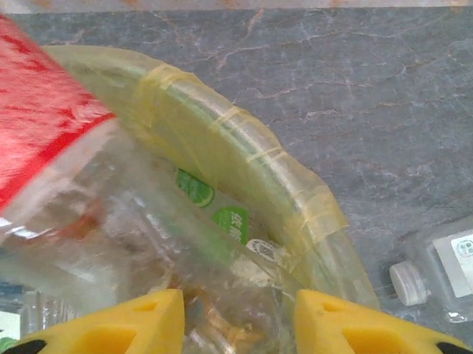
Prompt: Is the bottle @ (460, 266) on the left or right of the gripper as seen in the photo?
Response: right

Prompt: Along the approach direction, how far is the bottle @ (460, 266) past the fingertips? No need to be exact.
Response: 17 cm

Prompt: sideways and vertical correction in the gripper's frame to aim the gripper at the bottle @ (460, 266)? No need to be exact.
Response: right: 20 cm, down: 14 cm

